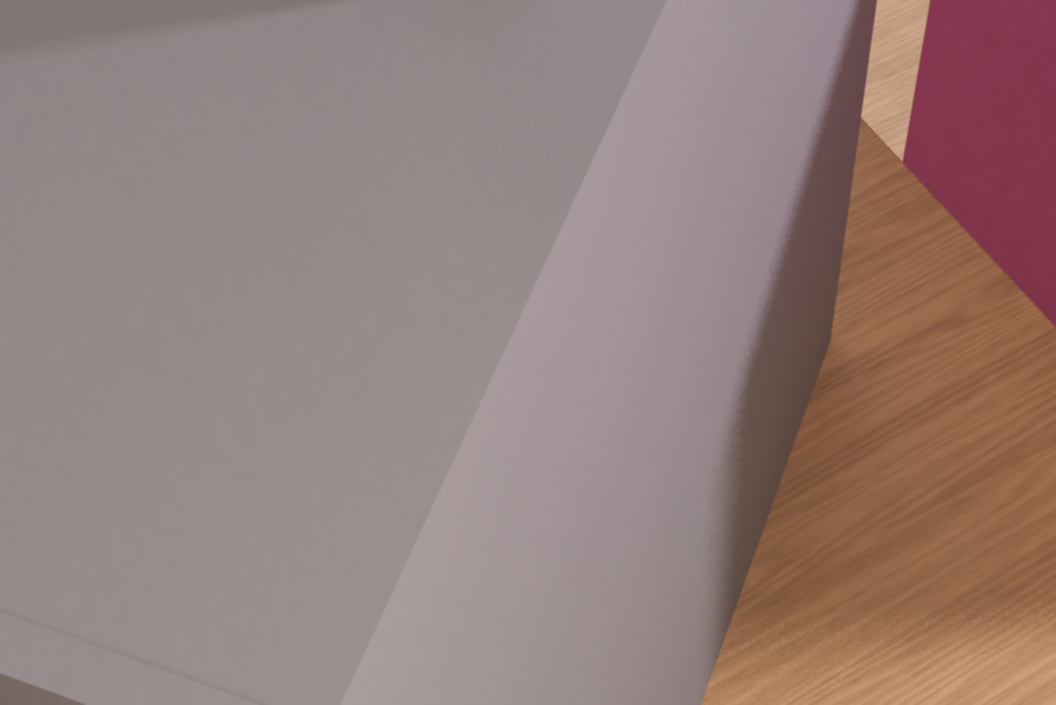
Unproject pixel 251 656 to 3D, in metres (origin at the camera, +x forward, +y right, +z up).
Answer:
(0.349, -0.052, -0.057)

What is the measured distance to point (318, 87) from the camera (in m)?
0.426

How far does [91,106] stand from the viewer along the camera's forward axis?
0.427 metres

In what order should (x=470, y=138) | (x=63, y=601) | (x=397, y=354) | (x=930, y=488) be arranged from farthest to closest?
(x=930, y=488), (x=470, y=138), (x=397, y=354), (x=63, y=601)

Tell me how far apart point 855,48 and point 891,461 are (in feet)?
0.938

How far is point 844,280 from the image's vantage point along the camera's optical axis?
3.475 ft

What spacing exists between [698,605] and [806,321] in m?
0.166

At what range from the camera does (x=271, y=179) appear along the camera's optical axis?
1.351ft

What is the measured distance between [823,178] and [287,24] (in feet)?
1.355

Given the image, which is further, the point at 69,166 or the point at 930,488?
the point at 930,488

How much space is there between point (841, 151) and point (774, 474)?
18.9cm

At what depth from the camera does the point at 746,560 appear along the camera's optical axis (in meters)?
0.937

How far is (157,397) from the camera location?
1.255ft

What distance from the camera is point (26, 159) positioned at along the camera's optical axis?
419mm

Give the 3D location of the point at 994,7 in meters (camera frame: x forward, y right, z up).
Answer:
(1.205, 0.303, 0.224)

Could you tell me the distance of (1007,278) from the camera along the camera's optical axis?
1.053 metres

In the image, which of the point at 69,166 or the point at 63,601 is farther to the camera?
the point at 69,166

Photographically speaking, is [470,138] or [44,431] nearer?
[44,431]

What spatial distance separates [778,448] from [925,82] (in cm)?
49.0

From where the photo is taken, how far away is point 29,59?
1.431ft

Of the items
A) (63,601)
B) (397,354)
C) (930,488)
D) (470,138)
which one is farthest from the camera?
(930,488)

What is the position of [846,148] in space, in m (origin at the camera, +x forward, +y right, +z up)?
(0.856, 0.147, 0.094)

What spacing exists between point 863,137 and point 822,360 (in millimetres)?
164
